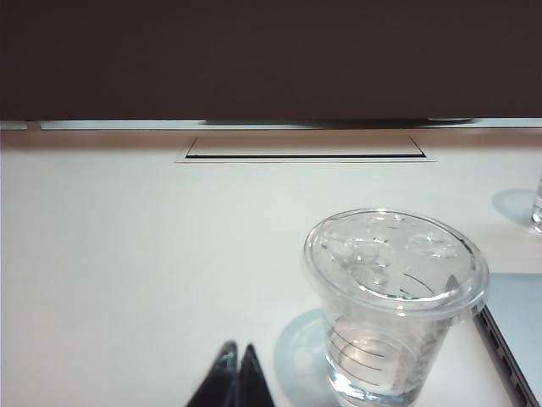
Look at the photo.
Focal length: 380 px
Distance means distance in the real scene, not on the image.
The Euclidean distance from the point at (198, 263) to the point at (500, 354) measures 0.26 m.
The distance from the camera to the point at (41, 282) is 0.36 m.
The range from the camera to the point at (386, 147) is 0.65 m.
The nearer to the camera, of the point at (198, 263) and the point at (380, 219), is the point at (380, 219).
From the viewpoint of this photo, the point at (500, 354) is 0.27 m away.
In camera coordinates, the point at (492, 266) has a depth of 0.37 m.
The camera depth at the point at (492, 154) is 0.61 m.
